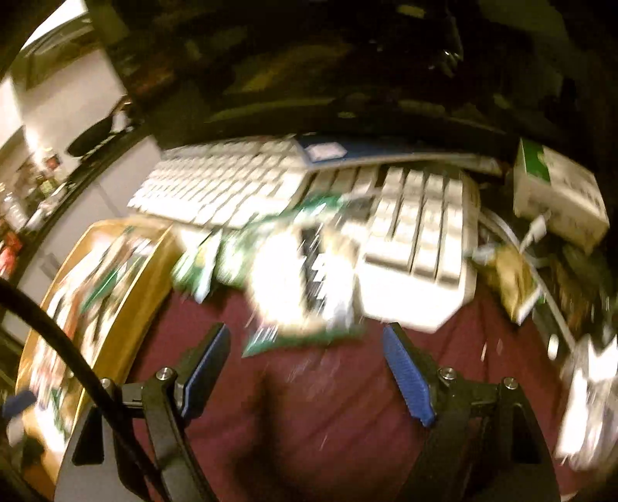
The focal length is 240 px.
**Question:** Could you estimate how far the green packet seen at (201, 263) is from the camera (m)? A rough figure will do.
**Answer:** Around 0.17 meters.

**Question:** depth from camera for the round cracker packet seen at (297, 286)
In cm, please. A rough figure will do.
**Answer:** Its depth is about 15 centimeters.

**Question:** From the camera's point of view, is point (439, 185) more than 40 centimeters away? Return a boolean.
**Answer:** False

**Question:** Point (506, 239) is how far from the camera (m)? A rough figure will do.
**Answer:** 0.15 meters.

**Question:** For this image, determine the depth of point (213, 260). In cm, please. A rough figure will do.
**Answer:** The camera is 17 centimeters from point (213, 260).

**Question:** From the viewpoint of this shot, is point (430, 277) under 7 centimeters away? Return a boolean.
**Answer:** False

